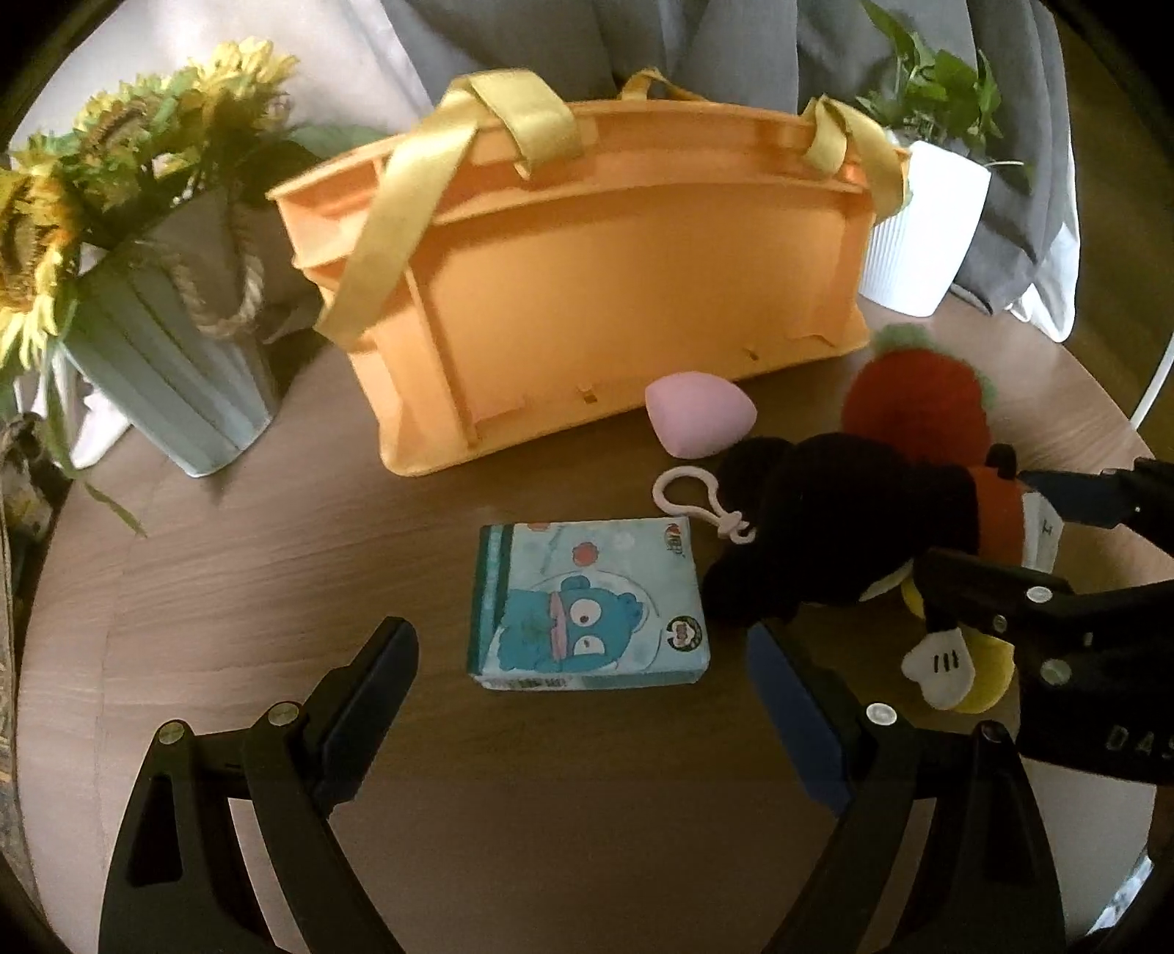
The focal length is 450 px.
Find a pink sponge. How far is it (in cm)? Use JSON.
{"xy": [698, 415], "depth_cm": 17.8}
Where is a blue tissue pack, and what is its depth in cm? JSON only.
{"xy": [596, 604], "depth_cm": 13.0}
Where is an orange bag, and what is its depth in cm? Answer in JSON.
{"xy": [511, 263], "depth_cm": 14.7}
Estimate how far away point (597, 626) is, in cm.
12.7
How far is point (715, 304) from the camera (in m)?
0.192
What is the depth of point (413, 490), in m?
0.201
